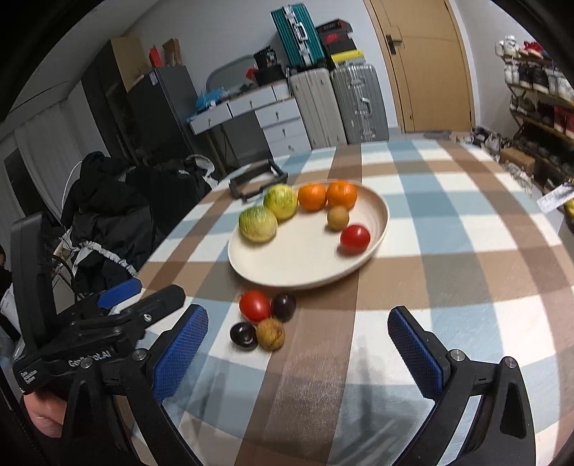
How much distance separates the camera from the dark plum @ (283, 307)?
Approx. 203 millimetres
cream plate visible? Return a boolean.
True
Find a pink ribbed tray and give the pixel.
I can't find the pink ribbed tray in this picture.
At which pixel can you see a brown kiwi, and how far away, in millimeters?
(270, 334), 179 millimetres
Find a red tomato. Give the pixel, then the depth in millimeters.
(354, 238), 232 millimetres
